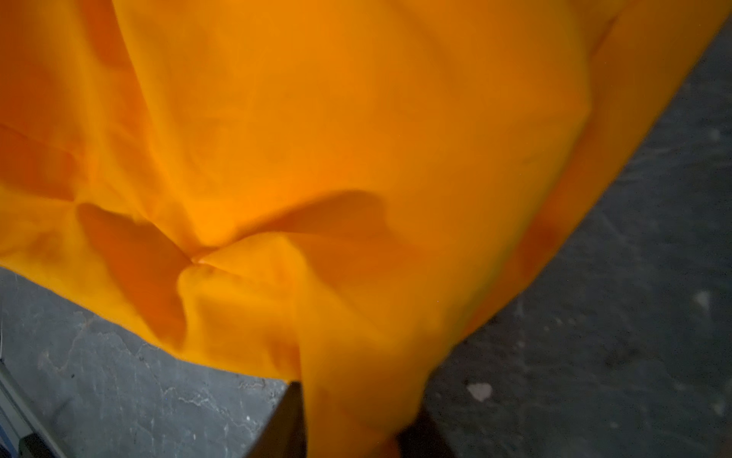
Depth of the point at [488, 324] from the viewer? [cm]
9.2 centimeters.
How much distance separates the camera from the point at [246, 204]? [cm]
10.8 centimeters.
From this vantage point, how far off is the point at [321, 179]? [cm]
9.7 centimeters.
